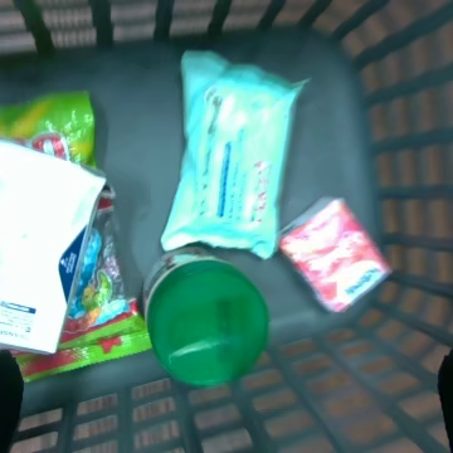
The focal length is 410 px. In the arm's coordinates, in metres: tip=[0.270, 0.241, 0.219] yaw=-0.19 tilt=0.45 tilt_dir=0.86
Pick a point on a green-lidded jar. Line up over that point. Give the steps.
Green-lidded jar: at (208, 320)
Where the gripper would land: (173, 272)
Offset right in the image ≈ 0.017 m
Offset up in the image ≈ -0.023 m
Image right, in the arm's axes = (cos(yaw), sin(yaw)) = (cos(-0.19), sin(-0.19)) = (0.982, -0.189)
Image up, in the arm's axes = (-sin(yaw), cos(yaw)) = (0.189, 0.982)
Move = offset right × image right + offset up × image up = 0.017 × (0.982, -0.189) + (-0.023) × (0.189, 0.982) = (0.012, -0.026) m
Goal = tip + move = (0.270, 0.241) + (0.012, -0.026) = (0.282, 0.215) m
Distance to move = √(0.012² + (-0.026)²) = 0.029 m
Lined up before the move (within 0.02 m)? 0.029 ≥ 0.02, so no
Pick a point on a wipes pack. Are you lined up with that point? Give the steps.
Wipes pack: at (238, 98)
Where the gripper would land: (173, 272)
Offset right in the image ≈ 0.045 m
Offset up in the image ≈ 0.104 m
Image right, in the arm's axes = (cos(yaw), sin(yaw)) = (cos(-0.19), sin(-0.19)) = (0.982, -0.189)
Image up, in the arm's axes = (-sin(yaw), cos(yaw)) = (0.189, 0.982)
Move = offset right × image right + offset up × image up = 0.045 × (0.982, -0.189) + 0.104 × (0.189, 0.982) = (0.064, 0.094) m
Goal = tip + move = (0.270, 0.241) + (0.064, 0.094) = (0.334, 0.335) m
Distance to move = √(0.064² + 0.094²) = 0.114 m
Lined up (within 0.02 m)? 0.114 ≥ 0.02, so no
